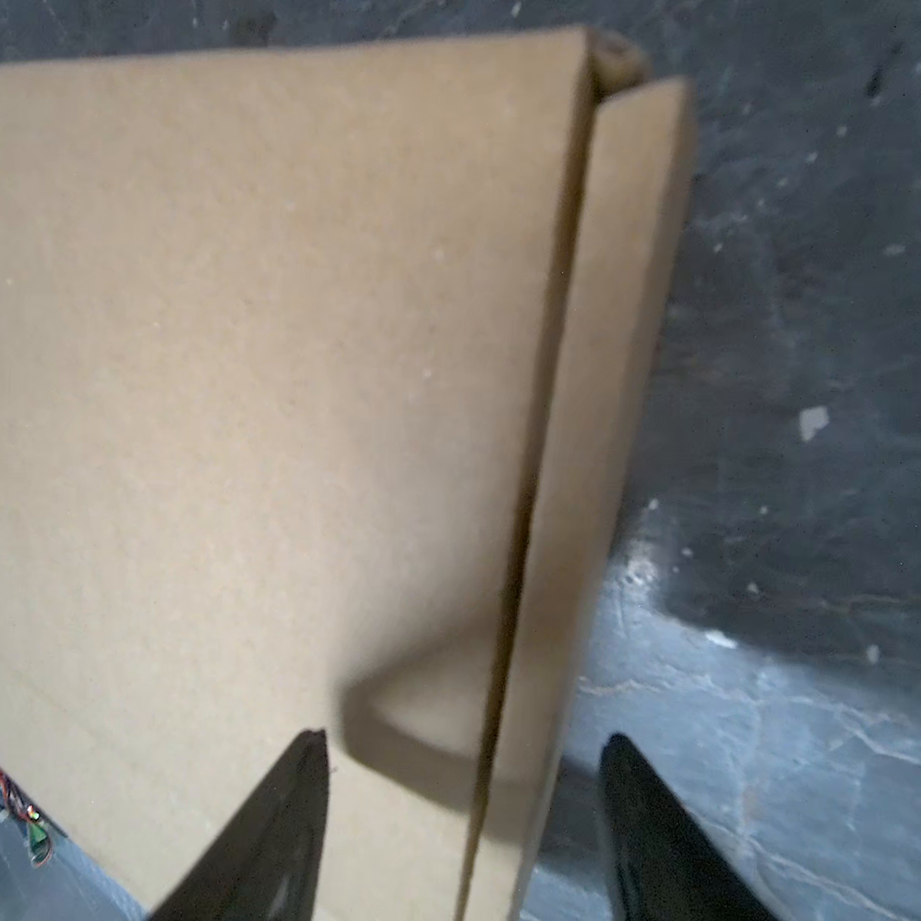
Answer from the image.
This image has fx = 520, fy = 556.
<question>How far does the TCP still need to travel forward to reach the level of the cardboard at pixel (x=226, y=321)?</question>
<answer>2.0 cm</answer>
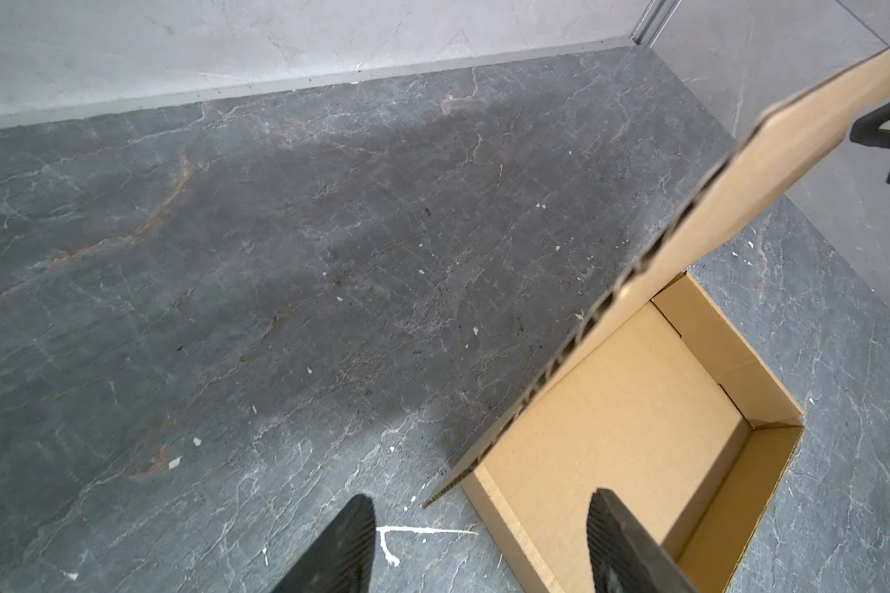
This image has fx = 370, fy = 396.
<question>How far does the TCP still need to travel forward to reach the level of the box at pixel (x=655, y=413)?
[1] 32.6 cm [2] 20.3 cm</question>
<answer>2</answer>
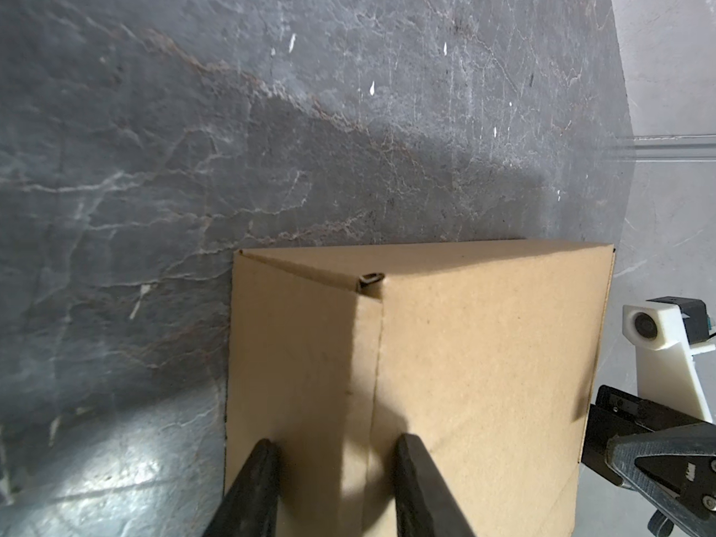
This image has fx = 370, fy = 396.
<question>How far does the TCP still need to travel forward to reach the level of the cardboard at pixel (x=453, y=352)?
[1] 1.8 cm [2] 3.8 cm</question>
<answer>1</answer>
